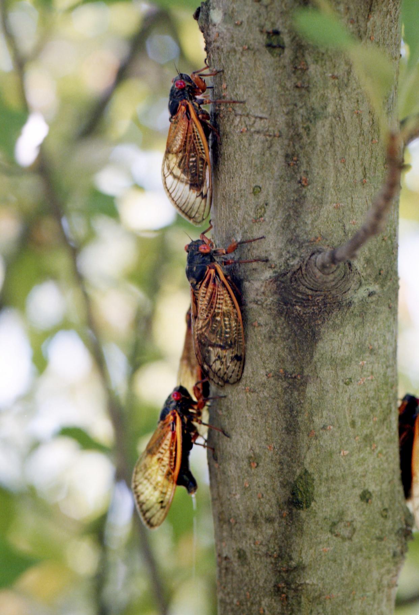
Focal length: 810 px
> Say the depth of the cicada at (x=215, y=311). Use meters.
0.196 meters
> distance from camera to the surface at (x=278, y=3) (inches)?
6.7 inches
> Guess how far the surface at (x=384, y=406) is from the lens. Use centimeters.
18.2 centimeters
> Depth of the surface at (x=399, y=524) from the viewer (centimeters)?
18.7 centimeters
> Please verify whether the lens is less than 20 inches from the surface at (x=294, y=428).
yep
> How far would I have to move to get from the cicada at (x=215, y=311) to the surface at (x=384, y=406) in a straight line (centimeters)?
4.6 centimeters
